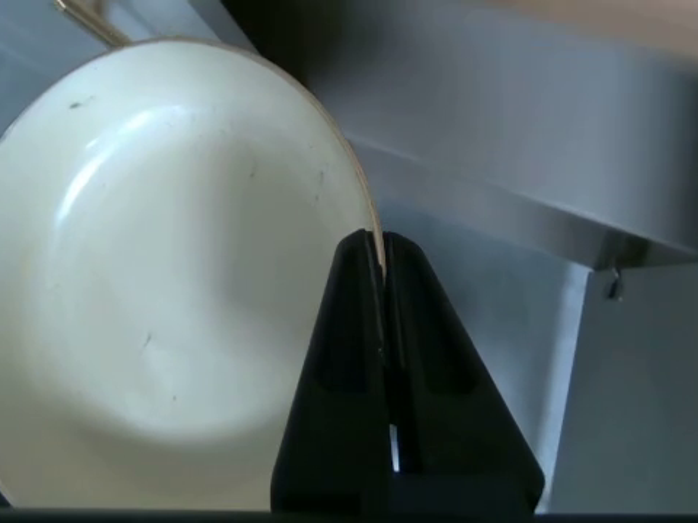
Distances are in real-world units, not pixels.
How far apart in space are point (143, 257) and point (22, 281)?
0.148 ft

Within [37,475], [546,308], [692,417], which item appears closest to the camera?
[37,475]

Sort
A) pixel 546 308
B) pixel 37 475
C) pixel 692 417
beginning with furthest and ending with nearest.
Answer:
pixel 546 308
pixel 692 417
pixel 37 475

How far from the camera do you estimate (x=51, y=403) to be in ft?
0.546

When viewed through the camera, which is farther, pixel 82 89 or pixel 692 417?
pixel 692 417

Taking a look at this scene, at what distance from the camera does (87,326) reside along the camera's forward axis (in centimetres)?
17.7

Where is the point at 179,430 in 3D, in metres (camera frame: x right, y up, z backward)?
(-0.063, -0.062, -0.169)

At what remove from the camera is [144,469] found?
0.163m

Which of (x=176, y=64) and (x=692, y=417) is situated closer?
(x=176, y=64)

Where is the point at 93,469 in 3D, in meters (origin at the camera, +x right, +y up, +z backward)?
(-0.089, -0.073, -0.159)

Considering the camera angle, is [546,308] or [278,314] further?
[546,308]

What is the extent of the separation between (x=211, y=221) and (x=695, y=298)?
451 millimetres

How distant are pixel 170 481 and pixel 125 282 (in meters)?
0.075

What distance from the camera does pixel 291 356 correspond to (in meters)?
0.164

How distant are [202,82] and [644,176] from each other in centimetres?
41.8

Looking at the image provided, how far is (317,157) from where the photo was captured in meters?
0.150

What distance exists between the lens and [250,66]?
14.0 centimetres

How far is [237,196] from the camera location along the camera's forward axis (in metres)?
0.168

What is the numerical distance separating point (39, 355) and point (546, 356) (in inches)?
31.24

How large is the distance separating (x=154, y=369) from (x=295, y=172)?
9.2 centimetres

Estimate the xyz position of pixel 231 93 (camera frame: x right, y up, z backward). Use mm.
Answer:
(-40, 56, -154)

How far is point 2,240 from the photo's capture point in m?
0.168

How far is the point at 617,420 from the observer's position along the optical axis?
549 millimetres
